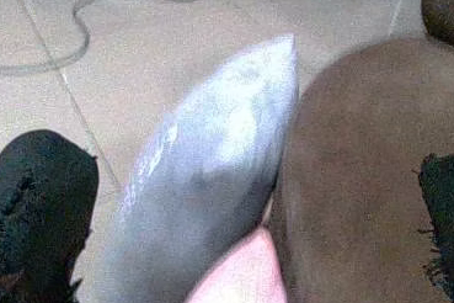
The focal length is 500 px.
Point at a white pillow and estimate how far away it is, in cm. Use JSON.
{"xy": [199, 190], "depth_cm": 44.5}
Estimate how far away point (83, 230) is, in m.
0.092
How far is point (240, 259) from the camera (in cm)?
37.4
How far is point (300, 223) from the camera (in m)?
0.387
